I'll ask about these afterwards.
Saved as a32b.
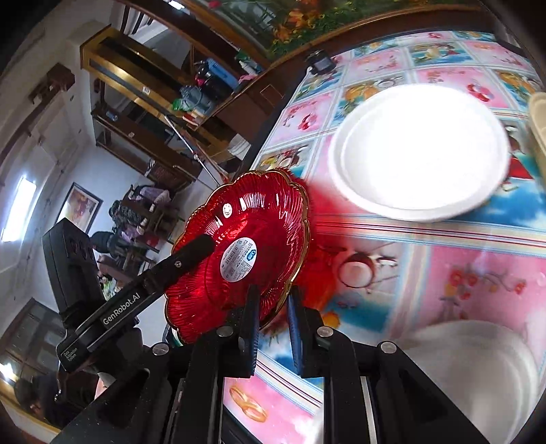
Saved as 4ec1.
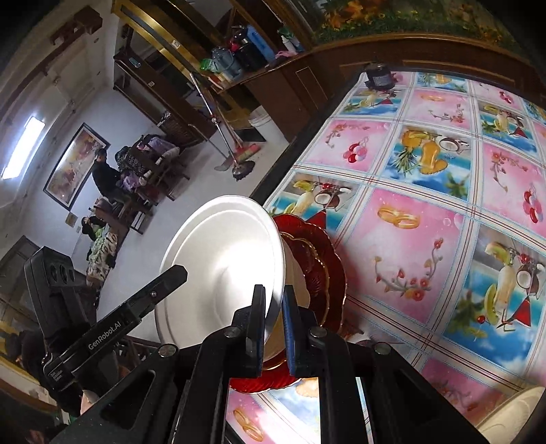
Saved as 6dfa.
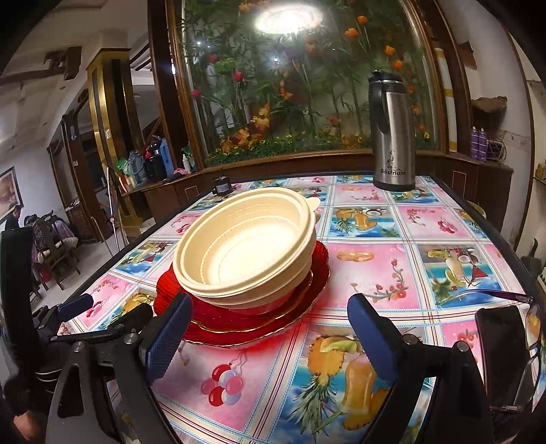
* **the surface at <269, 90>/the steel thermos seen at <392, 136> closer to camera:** the steel thermos seen at <392, 136>
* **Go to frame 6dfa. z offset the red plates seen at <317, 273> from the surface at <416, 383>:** 17 cm
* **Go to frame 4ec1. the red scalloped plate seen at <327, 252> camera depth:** 20 cm
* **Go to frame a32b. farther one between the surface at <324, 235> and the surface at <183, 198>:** the surface at <183, 198>
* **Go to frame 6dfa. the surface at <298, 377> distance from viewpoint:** 15 cm
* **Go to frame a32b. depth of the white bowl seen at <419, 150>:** 15 cm
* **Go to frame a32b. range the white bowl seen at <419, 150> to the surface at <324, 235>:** 13 cm
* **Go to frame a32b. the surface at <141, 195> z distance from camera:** 265 cm
